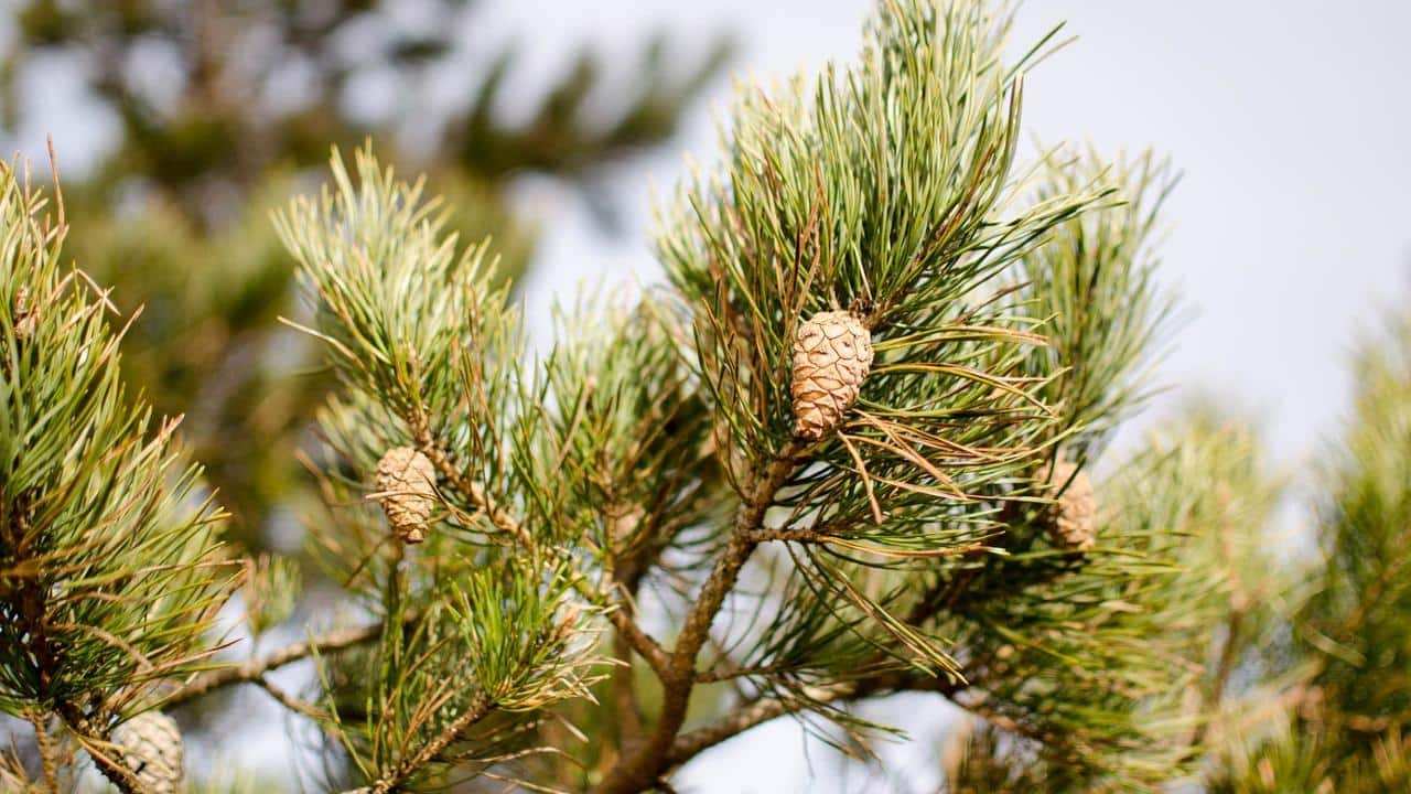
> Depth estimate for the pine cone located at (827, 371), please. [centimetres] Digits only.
56.5
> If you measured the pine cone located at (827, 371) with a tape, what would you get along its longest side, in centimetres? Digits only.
4.6
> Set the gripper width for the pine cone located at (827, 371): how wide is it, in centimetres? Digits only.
2.5
